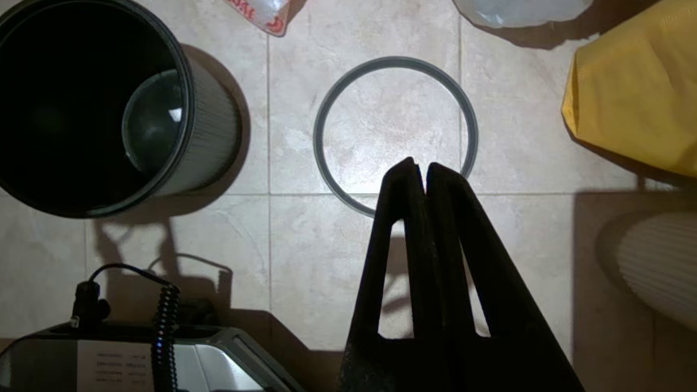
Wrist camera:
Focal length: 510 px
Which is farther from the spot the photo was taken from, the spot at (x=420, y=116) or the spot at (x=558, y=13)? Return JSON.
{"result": "spot at (x=420, y=116)"}

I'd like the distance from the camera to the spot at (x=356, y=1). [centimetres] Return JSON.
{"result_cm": 80.7}

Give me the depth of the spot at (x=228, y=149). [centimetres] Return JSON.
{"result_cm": 77.9}

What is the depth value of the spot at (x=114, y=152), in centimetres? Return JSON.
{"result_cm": 81.8}

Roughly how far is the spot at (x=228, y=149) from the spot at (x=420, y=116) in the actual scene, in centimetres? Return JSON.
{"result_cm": 29.8}

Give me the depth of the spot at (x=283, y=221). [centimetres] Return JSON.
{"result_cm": 82.6}

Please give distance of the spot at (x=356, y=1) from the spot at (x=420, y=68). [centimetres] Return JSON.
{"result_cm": 14.6}

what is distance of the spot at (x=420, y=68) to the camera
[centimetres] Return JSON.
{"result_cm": 79.7}

